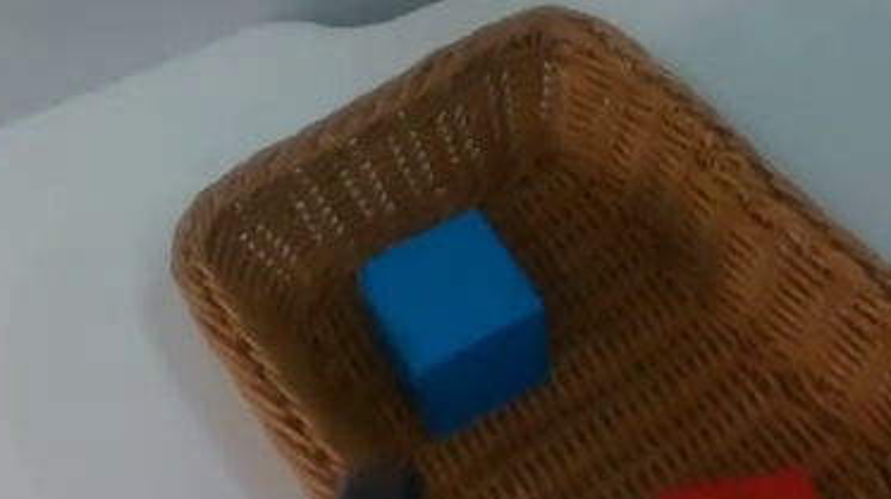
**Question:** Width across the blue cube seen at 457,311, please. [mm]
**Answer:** 54 mm

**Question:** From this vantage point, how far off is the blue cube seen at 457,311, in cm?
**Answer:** Maybe 50.1 cm.

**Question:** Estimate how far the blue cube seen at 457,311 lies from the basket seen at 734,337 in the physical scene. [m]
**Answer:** About 0.110 m.

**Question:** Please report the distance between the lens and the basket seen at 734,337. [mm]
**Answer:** It's 538 mm away.

